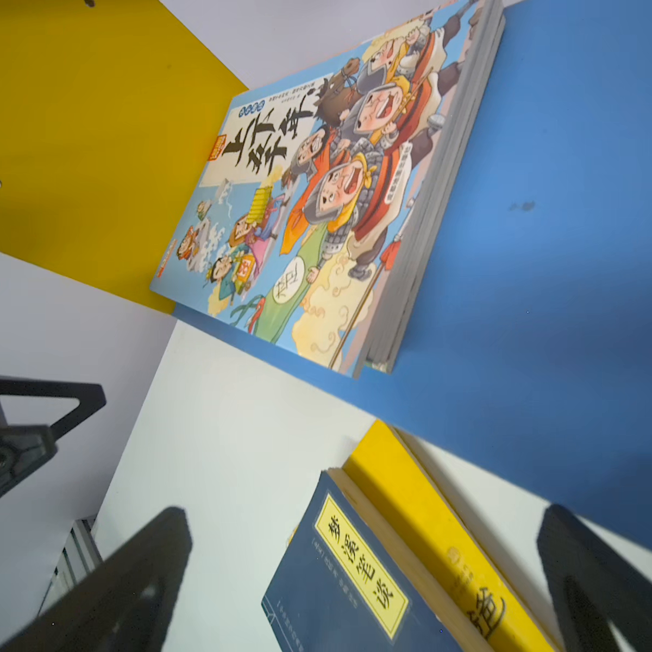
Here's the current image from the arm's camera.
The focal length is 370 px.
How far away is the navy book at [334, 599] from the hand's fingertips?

Looks like 23.1 cm.

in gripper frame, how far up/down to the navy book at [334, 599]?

You'd move 20.9 cm down.

